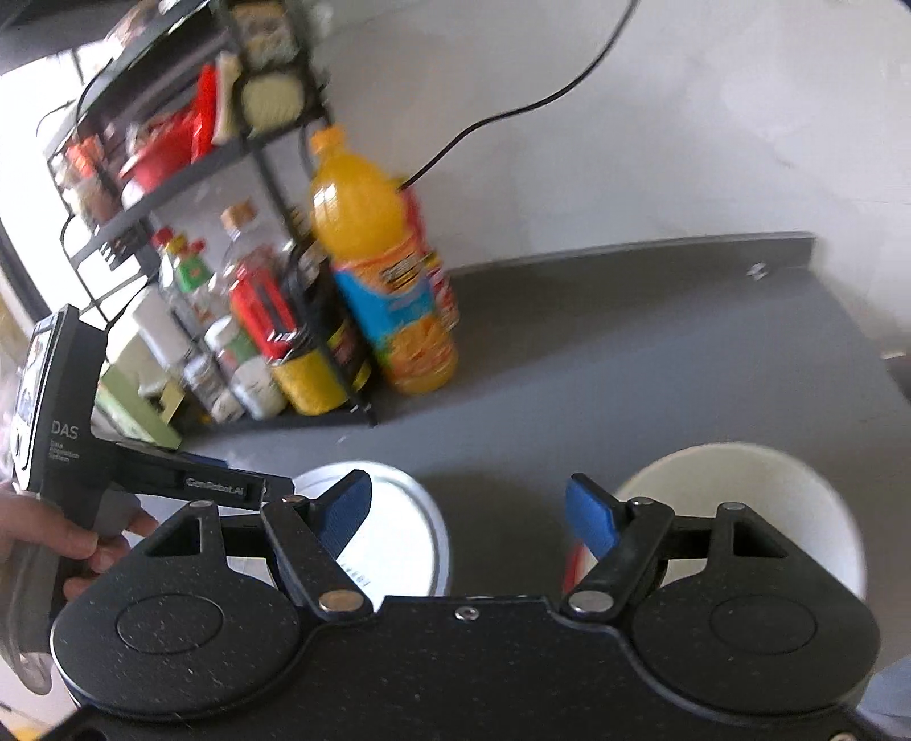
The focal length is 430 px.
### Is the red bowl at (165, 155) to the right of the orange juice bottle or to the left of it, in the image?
left

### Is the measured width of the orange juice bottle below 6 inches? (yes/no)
Yes

